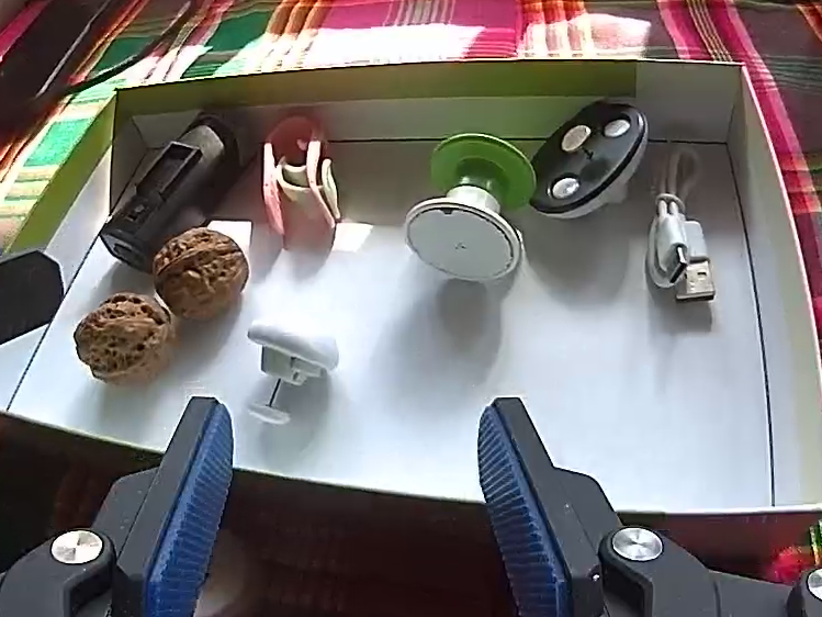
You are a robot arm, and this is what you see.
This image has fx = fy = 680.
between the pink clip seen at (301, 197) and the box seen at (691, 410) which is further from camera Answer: Between the pink clip seen at (301, 197) and the box seen at (691, 410), the greater distance from the camera belongs to the pink clip.
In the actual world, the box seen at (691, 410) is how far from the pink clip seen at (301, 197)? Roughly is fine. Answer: The actual distance between the box seen at (691, 410) and the pink clip seen at (301, 197) is close to 14 cm.
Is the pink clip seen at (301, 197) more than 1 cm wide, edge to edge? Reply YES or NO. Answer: YES
